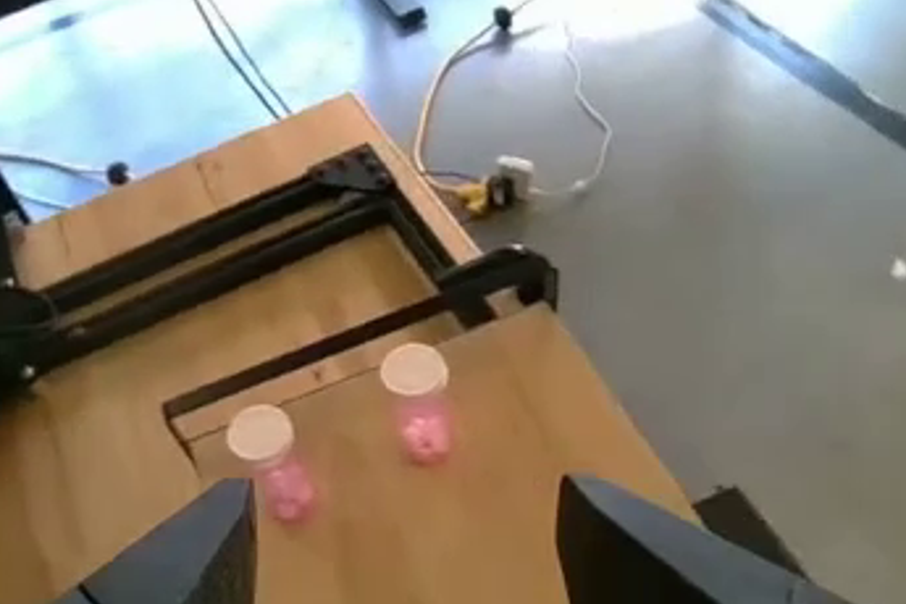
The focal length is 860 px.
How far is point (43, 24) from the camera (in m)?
2.77
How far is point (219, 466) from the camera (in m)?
0.42
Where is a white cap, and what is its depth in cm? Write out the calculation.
Position in the image: (413, 366)
Edges: (382, 371), (447, 371)
Size in pixels = 447 - 382 = 65 px
Actual size ≈ 2.7 cm
Depth = focal length * actual size / size in pixels = 860 * 2.7 / 65 = 35.7 cm
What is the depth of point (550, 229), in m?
1.87
